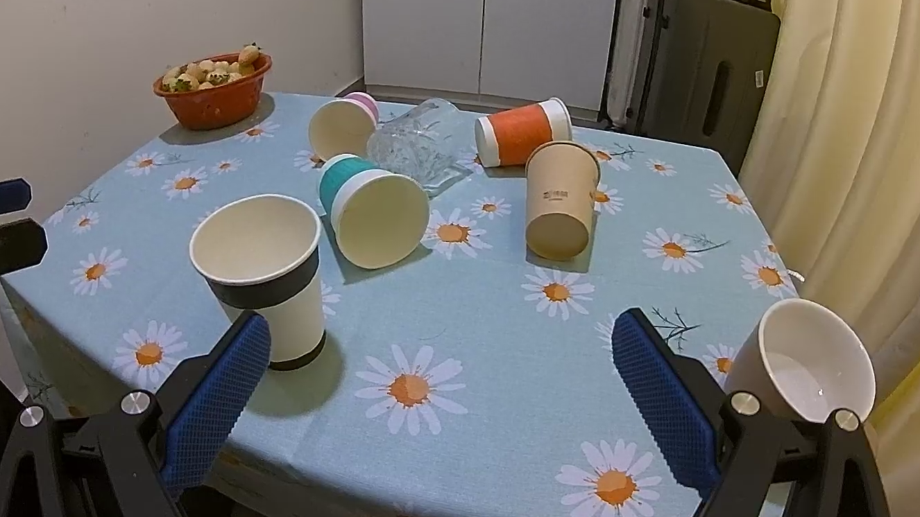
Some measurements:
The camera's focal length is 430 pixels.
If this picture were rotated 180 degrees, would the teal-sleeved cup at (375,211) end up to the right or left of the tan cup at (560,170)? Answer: right
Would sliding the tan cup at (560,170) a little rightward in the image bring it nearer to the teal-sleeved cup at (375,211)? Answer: no
